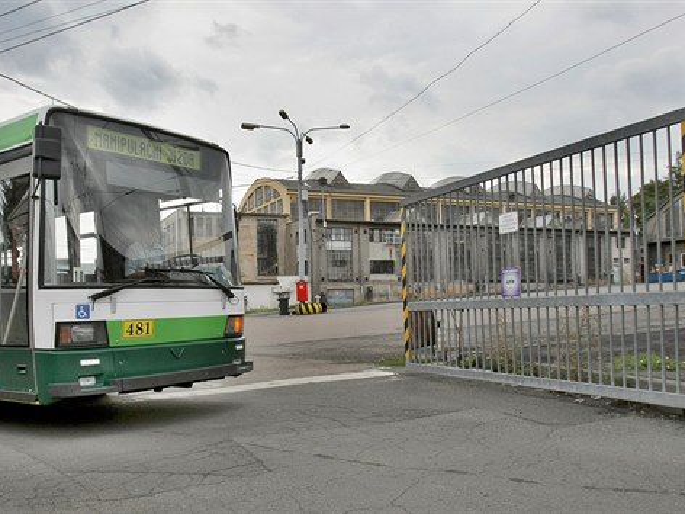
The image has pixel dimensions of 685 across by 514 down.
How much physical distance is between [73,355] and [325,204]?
7377 centimetres

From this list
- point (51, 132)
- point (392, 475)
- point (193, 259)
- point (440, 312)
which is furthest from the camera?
point (440, 312)

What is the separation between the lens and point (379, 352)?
1405 cm

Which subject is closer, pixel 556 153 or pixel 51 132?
pixel 51 132

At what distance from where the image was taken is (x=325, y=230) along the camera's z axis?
6111 centimetres

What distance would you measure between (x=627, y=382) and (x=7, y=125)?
6.89 metres

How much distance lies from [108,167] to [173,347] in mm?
1909

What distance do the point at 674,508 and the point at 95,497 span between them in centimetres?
369

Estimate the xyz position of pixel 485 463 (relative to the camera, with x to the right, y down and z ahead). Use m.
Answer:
(1.08, 1.57, 5.27)

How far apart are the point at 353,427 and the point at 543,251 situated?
121 inches

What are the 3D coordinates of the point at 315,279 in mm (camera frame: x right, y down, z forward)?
(-2305, 1929, 59217)

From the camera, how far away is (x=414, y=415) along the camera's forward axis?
7.14 metres

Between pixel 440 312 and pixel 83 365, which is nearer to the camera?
pixel 83 365

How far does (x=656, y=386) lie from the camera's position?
6.97 m

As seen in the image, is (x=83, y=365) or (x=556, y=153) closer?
(x=83, y=365)

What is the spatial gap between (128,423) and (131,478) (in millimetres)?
2382

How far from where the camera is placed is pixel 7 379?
21.6 ft

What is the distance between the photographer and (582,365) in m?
7.77

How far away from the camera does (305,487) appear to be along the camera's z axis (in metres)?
4.76

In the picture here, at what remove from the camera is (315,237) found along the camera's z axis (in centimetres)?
6003

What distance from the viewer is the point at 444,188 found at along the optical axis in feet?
31.3

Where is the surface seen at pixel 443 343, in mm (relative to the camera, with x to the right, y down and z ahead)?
(1419, 1216, 9763)

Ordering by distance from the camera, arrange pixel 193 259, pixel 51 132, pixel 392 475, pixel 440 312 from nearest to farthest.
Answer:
1. pixel 392 475
2. pixel 51 132
3. pixel 193 259
4. pixel 440 312
